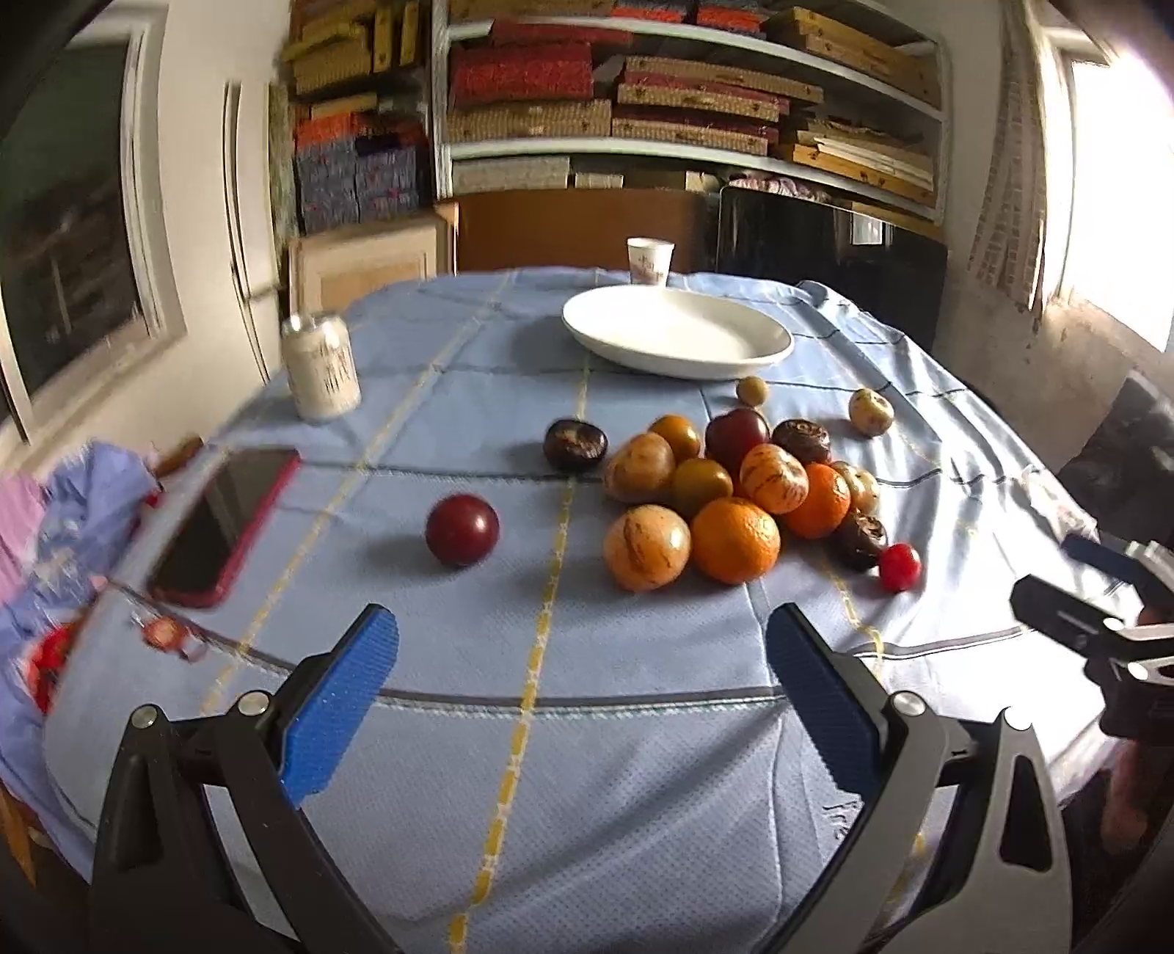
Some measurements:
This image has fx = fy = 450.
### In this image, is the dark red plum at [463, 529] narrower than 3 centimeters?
No

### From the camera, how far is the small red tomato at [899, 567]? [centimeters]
About 20.3 centimeters

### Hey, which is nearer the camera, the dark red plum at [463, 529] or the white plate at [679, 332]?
The dark red plum

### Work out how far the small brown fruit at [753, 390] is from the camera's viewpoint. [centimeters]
About 37.1 centimeters

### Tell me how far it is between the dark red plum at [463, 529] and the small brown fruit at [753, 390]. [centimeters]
About 27.9 centimeters

